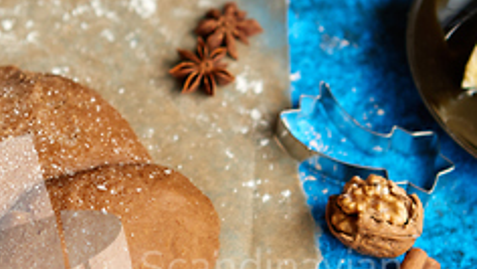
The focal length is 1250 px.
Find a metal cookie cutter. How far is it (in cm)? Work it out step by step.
Pixel: (358, 146)
Edges: (277, 120), (451, 170)
Size in pixels = √((451 − 277)² + (170 − 120)²) = 181 px
Real size ≈ 8.7 cm
Depth = focal length × real size ÷ size in pixels = 1250 × 8.7 ÷ 181 = 60.1 cm
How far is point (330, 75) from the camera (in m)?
0.613
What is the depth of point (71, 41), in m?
0.612
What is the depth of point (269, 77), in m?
0.610
